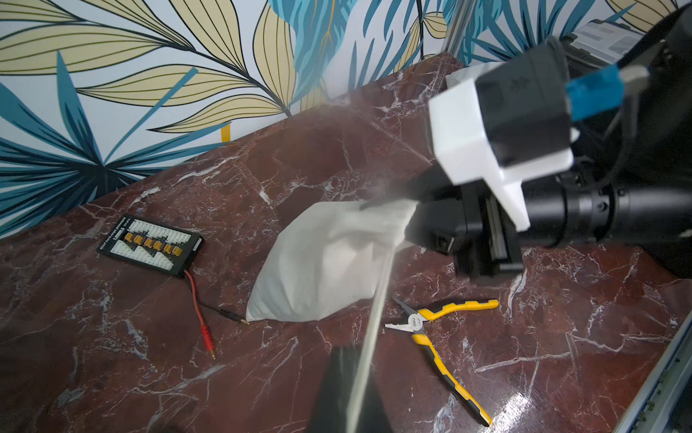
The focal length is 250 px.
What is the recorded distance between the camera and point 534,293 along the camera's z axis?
1.301ft

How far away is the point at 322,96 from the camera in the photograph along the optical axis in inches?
23.87

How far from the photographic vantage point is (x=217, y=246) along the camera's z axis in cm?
41.6

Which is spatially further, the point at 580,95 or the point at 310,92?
the point at 310,92

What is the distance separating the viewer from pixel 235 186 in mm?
475

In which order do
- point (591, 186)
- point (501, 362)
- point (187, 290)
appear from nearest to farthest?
point (591, 186)
point (501, 362)
point (187, 290)

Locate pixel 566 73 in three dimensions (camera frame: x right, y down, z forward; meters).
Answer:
(0.080, -0.049, 0.090)

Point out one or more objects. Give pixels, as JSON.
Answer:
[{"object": "soil bag", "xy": [318, 270]}]

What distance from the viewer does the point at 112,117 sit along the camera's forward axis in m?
0.388

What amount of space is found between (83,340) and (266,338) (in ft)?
0.828

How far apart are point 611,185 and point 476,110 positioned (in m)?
0.125

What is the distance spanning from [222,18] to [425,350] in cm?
55.9

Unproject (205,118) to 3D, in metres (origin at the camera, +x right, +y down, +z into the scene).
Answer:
(-0.269, -0.177, 0.475)

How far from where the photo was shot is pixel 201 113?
46.5 cm

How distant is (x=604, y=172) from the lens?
0.155 metres

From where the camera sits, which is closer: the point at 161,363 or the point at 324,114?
the point at 161,363

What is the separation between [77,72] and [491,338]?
674 mm

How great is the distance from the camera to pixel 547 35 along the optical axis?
1.853 feet
